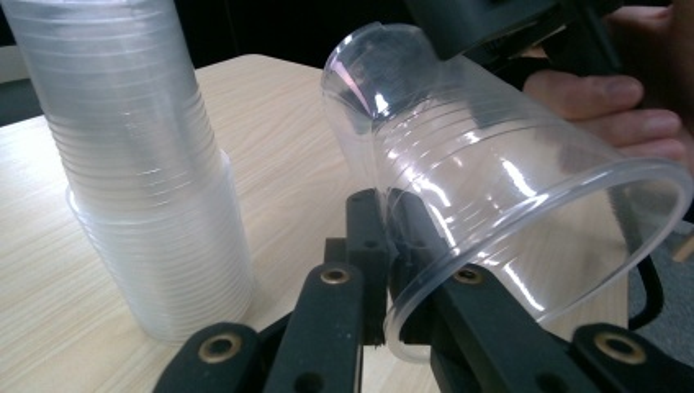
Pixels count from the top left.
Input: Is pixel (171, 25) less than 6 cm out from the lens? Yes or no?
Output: No
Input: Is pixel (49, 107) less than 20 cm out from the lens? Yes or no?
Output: Yes
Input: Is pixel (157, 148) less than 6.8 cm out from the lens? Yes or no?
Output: No
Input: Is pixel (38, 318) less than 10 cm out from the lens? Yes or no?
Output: No
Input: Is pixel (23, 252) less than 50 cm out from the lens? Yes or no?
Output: Yes
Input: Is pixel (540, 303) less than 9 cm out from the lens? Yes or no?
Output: No
